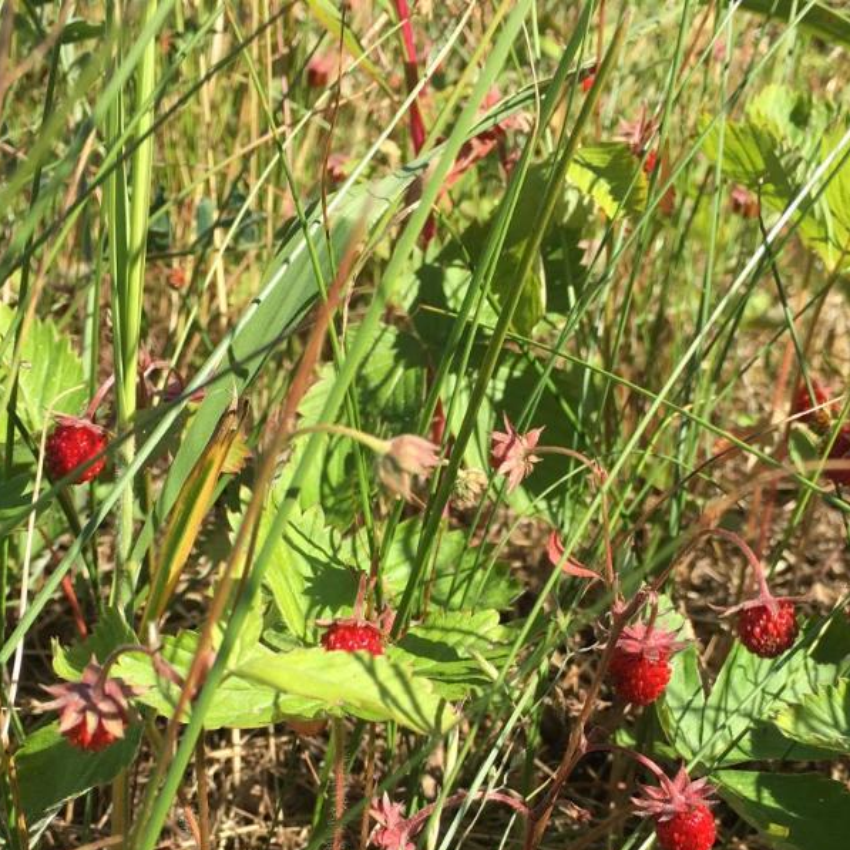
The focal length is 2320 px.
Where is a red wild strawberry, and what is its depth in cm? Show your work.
Location: (762, 612)
Edges: (736, 536), (778, 657)
Apparent size = √((778 − 736)² + (657 − 536)²) = 128 px
Real size ≈ 2.0 cm
Depth = focal length × real size / apparent size = 2320 × 2.0 / 128 = 36.2 cm
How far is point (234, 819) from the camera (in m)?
0.444
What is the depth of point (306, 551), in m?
0.379
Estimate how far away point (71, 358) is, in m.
0.423
